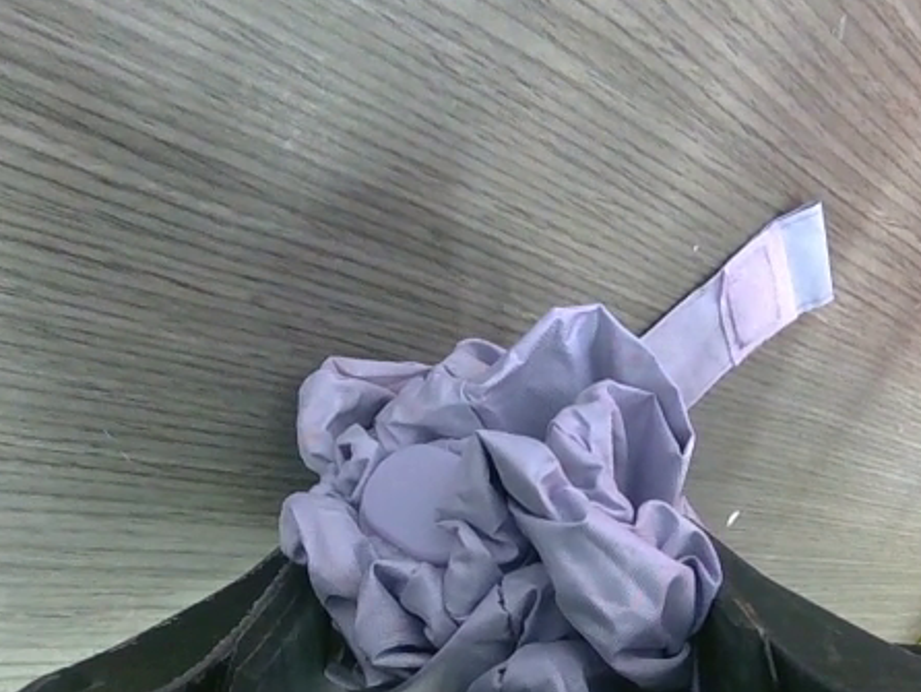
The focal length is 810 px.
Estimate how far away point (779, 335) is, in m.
0.204
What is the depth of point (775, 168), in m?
0.173
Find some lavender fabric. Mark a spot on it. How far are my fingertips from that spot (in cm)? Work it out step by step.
Where the fingertips would meet: pixel (506, 531), depth ~ 14.9 cm
Lavender fabric: pixel (506, 552), depth ~ 11.0 cm
Ahead = object depth - fingertip depth = 11.0 - 14.9 = -3.9 cm
Right of the fingertips ~ 0.1 cm
Down from the fingertips ~ -0.2 cm
Total distance = sqrt(ahead**2 + right**2 + down**2) = sqrt((-3.9)**2 + 0.1**2 + (-0.2)**2) = 3.9 cm
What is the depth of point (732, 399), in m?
0.206
